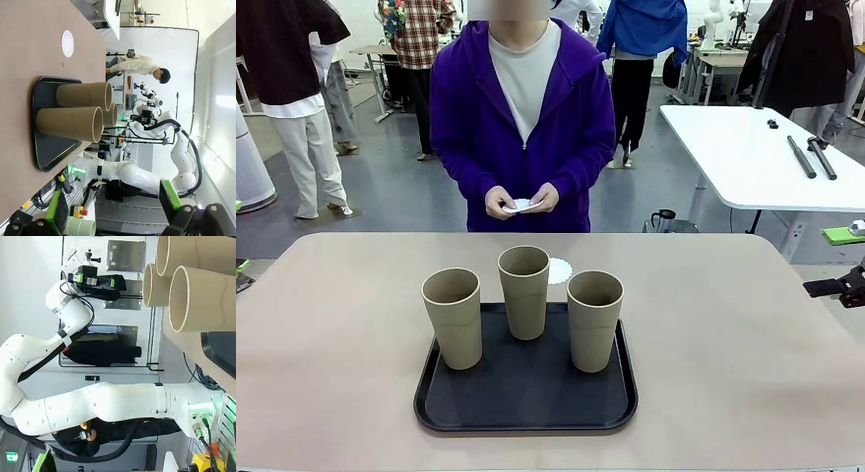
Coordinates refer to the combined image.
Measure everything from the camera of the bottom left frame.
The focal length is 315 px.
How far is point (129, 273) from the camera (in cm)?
410.1
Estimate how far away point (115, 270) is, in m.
4.065
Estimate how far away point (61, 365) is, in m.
4.294
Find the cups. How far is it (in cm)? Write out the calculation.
Location: (229, 310)
Opposite edges: (229, 275), (229, 332)
Size in the image = 332 - 275 = 57 px
Physical size ≈ 7.3 cm
Distance = focal length × physical size / size in the image = 315 × 7.3 / 57 = 40.3 cm
